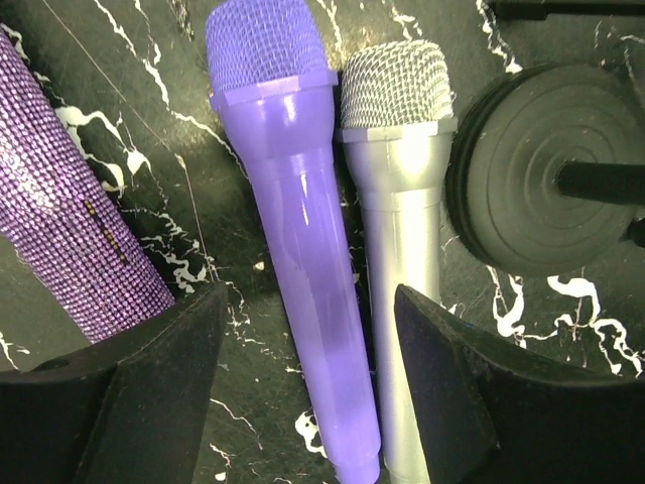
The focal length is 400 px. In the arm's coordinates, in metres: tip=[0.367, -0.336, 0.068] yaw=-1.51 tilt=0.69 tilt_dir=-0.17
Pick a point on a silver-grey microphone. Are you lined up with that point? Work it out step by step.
Silver-grey microphone: pixel (403, 232)
Going straight down, the gripper lands at: (302, 279)
Error right in the image: about 0.043 m
Error up in the image: about 0.019 m
Image right, in the arm's axes = (cos(yaw), sin(yaw)) = (cos(-1.51), sin(-1.51)) = (0.061, -0.998)
Image up, in the arm's axes = (-sin(yaw), cos(yaw)) = (0.998, 0.061)
Move = error right * image right + error up * image up = 0.043 * (0.061, -0.998) + 0.019 * (0.998, 0.061) = (0.022, -0.042) m
Goal = tip + move = (0.367, -0.336) + (0.022, -0.042) = (0.389, -0.378) m
Distance to move = sqrt(0.022^2 + (-0.042)^2) = 0.047 m
Lined up (within 0.02 m)? 0.047 >= 0.02, so no
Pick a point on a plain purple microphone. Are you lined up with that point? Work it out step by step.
Plain purple microphone: pixel (302, 232)
Going straight down, the gripper lands at: (302, 279)
Error right in the image: about 0.000 m
Error up in the image: about 0.020 m
Image right, in the arm's axes = (cos(yaw), sin(yaw)) = (cos(-1.51), sin(-1.51)) = (0.061, -0.998)
Image up, in the arm's axes = (-sin(yaw), cos(yaw)) = (0.998, 0.061)
Move = error right * image right + error up * image up = 0.000 * (0.061, -0.998) + 0.020 * (0.998, 0.061) = (0.020, 0.001) m
Goal = tip + move = (0.367, -0.336) + (0.020, 0.001) = (0.387, -0.335) m
Distance to move = sqrt(0.020^2 + 0.001^2) = 0.02002 m
Lined up (within 0.02 m)? 0.02002 >= 0.02, so no
